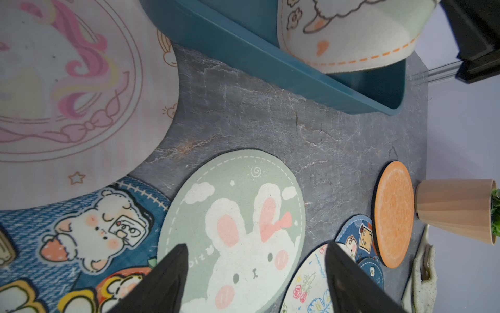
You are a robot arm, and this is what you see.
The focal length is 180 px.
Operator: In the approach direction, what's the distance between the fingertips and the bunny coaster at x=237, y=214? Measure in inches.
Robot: 3.1 inches
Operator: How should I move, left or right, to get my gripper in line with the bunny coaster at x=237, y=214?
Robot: left
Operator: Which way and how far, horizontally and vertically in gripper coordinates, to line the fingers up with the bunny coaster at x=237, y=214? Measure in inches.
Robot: 0.6 inches left; 2.0 inches down
